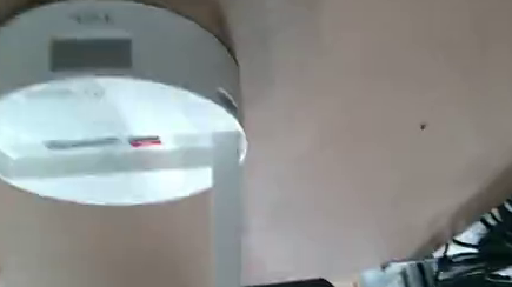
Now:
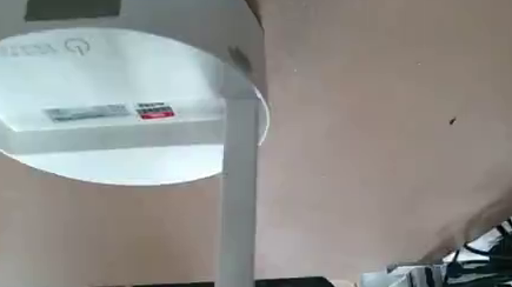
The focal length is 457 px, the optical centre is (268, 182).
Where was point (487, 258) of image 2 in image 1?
[475, 250]
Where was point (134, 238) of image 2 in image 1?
[136, 252]
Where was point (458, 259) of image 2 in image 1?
[448, 253]
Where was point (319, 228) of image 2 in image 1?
[311, 232]
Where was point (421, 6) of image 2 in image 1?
[380, 32]
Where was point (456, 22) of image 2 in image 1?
[412, 44]
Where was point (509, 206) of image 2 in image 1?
[488, 199]
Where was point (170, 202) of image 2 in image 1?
[167, 217]
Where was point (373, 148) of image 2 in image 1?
[353, 156]
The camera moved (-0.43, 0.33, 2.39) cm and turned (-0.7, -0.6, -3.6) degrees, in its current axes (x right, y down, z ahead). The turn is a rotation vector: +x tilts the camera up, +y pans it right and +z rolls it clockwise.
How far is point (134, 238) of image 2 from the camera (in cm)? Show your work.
Same point in image 1: (136, 252)
Lens distortion: small
Corrected for the turn = (136, 252) rotated by (0.7, 0.6, 3.6) degrees = (137, 238)
Shift in x = 137 - 134 = 3 px, too small to triangulate
Depth by eye ~ 44.1 cm
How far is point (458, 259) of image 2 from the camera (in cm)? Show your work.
Same point in image 1: (448, 253)
Lens distortion: small
Corrected for the turn = (448, 253) rotated by (0.7, 0.6, 3.6) degrees = (449, 259)
Shift in x = 449 - 458 = -9 px, too small to triangulate
Depth by eye ~ 60.8 cm
